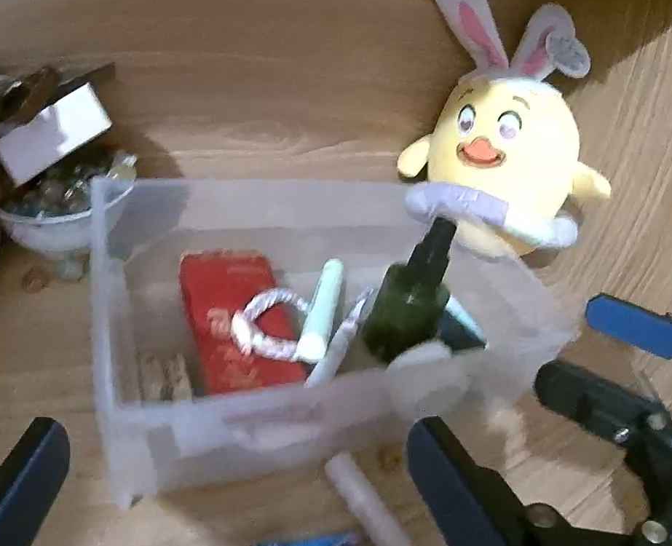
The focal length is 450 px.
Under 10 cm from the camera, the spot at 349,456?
No.
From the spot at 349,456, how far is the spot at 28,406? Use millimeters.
Approximately 169 mm.
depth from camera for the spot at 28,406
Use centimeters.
Around 18.2 cm.
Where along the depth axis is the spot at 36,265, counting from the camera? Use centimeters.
26.1 cm from the camera.
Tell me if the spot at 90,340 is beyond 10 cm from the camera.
Yes.
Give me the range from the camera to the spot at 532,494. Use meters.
0.229 m.
